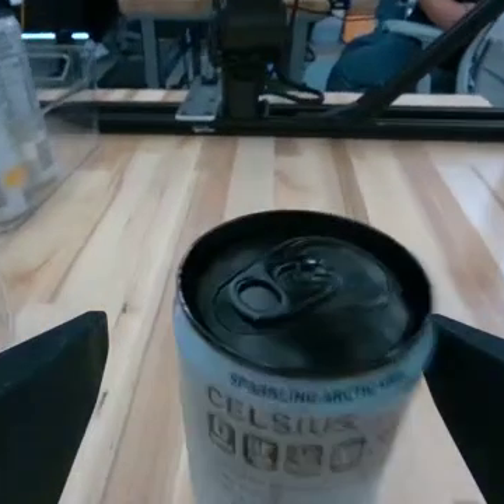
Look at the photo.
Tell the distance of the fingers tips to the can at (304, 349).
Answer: roughly 0.026 meters
